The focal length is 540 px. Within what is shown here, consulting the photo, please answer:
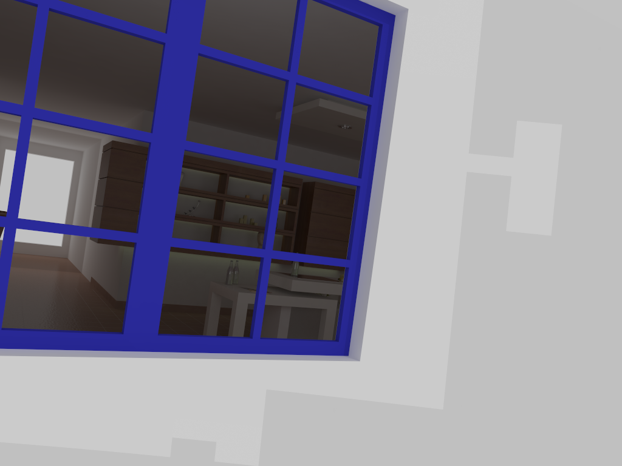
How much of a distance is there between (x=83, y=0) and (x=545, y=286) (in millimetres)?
3272

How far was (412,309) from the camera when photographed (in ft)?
7.43

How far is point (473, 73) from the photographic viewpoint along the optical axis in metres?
2.36

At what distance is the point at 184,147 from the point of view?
1846 mm

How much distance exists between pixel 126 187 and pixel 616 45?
5144mm

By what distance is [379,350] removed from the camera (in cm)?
219

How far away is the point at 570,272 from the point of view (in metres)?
2.76

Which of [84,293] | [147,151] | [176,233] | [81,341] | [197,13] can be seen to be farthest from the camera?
[84,293]

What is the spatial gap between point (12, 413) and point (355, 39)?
287 cm

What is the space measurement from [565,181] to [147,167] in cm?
204

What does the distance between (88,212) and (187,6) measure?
9.24 metres

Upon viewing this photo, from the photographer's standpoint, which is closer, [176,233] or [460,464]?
[460,464]

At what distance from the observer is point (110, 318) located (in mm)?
6010

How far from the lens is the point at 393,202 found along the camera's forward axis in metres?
2.19

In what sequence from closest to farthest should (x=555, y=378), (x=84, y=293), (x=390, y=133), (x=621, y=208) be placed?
(x=390, y=133) < (x=555, y=378) < (x=621, y=208) < (x=84, y=293)

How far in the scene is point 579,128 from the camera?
2.73 m

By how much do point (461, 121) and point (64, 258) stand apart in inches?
463

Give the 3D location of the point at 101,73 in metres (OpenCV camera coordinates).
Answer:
(-2.04, -1.55, 5.25)

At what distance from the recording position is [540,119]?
259 centimetres

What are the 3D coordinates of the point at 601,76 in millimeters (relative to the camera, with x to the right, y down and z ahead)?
(1503, -814, 2791)

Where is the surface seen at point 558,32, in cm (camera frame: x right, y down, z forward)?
(120, -97, 262)

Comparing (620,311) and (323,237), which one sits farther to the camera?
(323,237)
